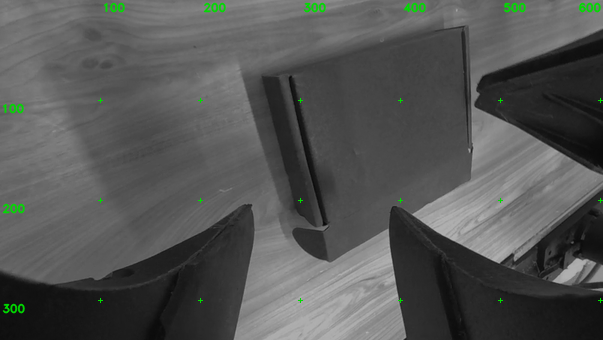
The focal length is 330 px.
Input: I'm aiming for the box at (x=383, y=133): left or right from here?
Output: right
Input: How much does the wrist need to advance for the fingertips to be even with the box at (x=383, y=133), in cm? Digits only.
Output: 4.9
